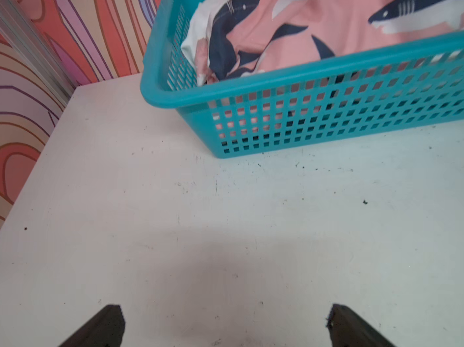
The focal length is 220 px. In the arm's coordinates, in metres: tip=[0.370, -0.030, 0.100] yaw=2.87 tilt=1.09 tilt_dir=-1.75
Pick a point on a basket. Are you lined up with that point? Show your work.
Basket: at (351, 102)
Where the gripper would land if it went straight down: (245, 336)
Gap right in the picture ≈ 0.109 m
Gap up in the picture ≈ 0.157 m
Picture right, in the arm's axes = (cos(yaw), sin(yaw)) = (cos(2.87), sin(2.87)) = (-0.963, 0.268)
Picture up, in the arm's axes = (-sin(yaw), cos(yaw)) = (-0.268, -0.963)
Move = gap right · picture right + gap up · picture up = 0.109 · (-0.963, 0.268) + 0.157 · (-0.268, -0.963) = (-0.147, -0.122) m
Target = tip + move = (0.370, -0.030) + (-0.147, -0.122) = (0.223, -0.152) m
Distance to move = √((-0.147)² + (-0.122)²) = 0.191 m
Lined up (within 0.02 m)? 0.191 ≥ 0.02, so no
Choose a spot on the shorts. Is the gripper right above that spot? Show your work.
Shorts: at (283, 38)
Where the gripper would land if it went straight down: (245, 336)
Gap right in the picture ≈ 0.055 m
Gap up in the picture ≈ 0.191 m
Picture right, in the arm's axes = (cos(yaw), sin(yaw)) = (cos(2.87), sin(2.87)) = (-0.963, 0.268)
Picture up, in the arm's axes = (-sin(yaw), cos(yaw)) = (-0.268, -0.963)
Move = gap right · picture right + gap up · picture up = 0.055 · (-0.963, 0.268) + 0.191 · (-0.268, -0.963) = (-0.104, -0.169) m
Target = tip + move = (0.370, -0.030) + (-0.104, -0.169) = (0.266, -0.199) m
Distance to move = √((-0.104)² + (-0.169)²) = 0.198 m
Lined up (within 0.02 m)? 0.198 ≥ 0.02, so no
